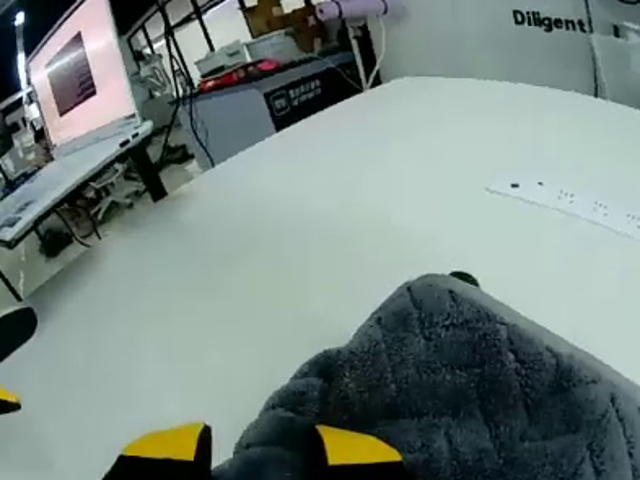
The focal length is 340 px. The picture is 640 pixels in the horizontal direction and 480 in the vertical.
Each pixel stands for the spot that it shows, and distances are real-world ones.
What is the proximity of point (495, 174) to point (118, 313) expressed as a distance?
0.432 m

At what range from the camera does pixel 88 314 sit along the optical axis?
304mm

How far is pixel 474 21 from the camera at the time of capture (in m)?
1.760

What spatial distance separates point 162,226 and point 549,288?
450 millimetres

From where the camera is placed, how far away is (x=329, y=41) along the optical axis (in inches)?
88.61

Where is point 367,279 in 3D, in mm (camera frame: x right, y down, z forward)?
(37, 30, 263)

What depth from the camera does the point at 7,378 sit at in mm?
236

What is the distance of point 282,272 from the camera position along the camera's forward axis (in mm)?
293

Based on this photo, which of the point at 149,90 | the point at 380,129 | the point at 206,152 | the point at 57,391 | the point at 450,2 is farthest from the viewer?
the point at 149,90

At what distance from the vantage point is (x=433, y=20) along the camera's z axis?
191.8 cm

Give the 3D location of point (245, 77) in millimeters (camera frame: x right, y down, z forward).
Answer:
(-436, -1041, 1970)

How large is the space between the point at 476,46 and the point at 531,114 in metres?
1.871

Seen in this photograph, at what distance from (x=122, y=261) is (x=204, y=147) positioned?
7.688 ft

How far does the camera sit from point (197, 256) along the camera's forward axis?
0.348 m

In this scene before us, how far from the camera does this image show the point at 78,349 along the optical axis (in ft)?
0.852

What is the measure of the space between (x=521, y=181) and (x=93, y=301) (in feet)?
1.629

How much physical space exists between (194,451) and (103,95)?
0.496 meters

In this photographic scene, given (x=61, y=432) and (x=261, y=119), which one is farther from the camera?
(x=261, y=119)

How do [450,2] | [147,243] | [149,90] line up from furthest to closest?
[149,90] → [450,2] → [147,243]

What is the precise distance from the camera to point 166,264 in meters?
0.352

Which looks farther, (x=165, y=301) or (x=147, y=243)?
(x=147, y=243)

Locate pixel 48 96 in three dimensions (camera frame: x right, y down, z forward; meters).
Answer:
(-0.485, -0.283, 0.447)

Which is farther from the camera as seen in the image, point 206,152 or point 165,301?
point 206,152
